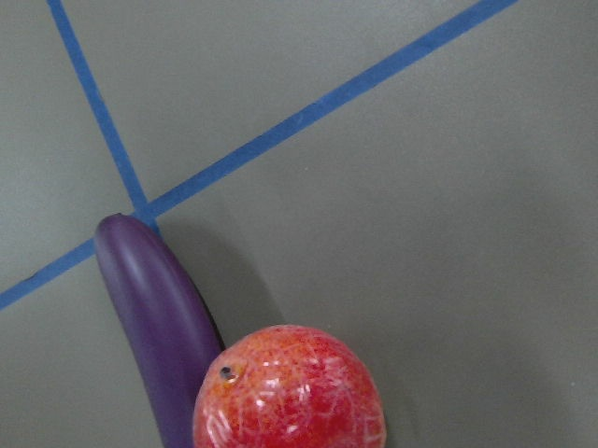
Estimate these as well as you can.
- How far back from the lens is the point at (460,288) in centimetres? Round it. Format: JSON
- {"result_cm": 21}
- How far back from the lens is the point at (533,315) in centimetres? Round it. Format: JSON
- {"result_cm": 20}
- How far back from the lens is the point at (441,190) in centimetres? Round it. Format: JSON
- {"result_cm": 21}
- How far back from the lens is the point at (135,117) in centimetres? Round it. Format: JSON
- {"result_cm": 27}
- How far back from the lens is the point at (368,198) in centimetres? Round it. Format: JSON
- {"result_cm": 22}
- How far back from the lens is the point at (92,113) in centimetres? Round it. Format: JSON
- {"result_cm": 28}
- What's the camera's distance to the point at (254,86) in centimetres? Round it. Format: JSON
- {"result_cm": 25}
